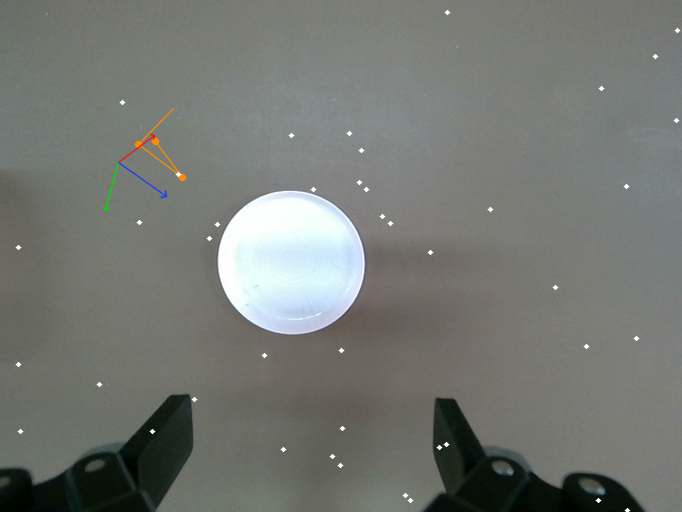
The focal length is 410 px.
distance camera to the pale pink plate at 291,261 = 535 millimetres
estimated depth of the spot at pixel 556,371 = 566 millimetres
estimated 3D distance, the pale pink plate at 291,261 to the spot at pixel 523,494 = 455 millimetres
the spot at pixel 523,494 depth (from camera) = 97 millimetres
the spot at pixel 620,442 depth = 581 millimetres
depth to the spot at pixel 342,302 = 538 millimetres
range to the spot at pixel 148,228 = 528 millimetres
